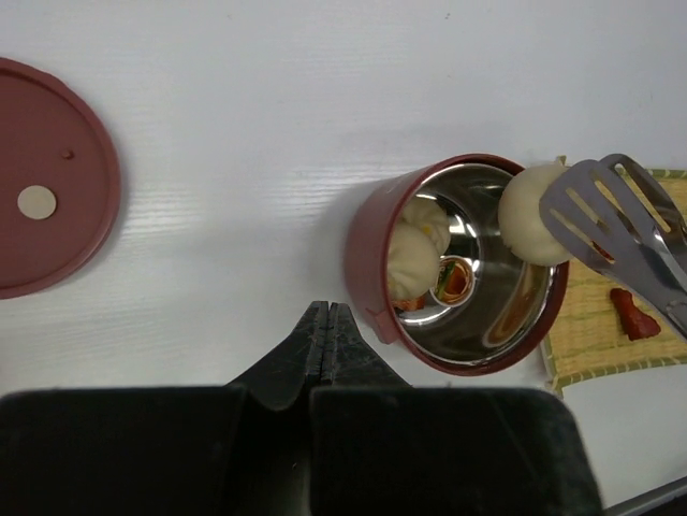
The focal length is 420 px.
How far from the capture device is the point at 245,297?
31.5 centimetres

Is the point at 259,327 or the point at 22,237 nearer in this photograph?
the point at 22,237

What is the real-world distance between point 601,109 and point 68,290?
496mm

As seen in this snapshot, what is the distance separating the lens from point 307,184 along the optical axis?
0.33 metres

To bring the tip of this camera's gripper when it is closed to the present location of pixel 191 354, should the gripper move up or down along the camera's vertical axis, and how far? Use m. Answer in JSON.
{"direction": "down", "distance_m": 0.049}

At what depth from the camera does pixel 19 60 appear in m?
0.26

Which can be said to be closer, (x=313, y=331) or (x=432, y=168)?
(x=313, y=331)

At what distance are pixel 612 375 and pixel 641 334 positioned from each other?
0.06m

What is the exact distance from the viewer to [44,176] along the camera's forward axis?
261 millimetres

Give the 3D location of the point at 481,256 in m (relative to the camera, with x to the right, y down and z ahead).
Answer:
(0.116, -0.007, 0.360)

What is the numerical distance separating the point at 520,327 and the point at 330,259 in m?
0.15

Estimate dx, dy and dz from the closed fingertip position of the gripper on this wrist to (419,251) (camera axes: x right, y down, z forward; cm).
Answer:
(5.6, -2.5, 13.8)

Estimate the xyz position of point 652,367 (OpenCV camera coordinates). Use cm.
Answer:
(32.8, 11.0, 44.6)

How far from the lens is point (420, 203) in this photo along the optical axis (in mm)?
324

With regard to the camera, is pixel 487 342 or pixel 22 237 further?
pixel 487 342

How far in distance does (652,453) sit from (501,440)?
589 millimetres

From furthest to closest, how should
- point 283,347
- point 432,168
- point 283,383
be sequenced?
point 432,168 → point 283,347 → point 283,383

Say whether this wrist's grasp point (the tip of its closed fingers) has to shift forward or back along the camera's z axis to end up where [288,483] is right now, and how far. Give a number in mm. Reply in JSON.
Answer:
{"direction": "back", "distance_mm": 88}

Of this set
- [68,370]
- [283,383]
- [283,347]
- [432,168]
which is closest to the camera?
[283,383]

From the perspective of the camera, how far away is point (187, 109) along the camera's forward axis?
29.4 centimetres

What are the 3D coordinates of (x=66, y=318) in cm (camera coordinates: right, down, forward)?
(-18.7, 3.6, 27.7)

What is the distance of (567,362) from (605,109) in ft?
0.84

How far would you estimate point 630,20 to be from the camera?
42.5 cm

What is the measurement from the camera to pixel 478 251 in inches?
14.24

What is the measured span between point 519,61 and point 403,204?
0.24 meters

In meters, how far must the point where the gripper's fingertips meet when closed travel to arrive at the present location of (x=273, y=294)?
0.18

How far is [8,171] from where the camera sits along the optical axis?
256mm
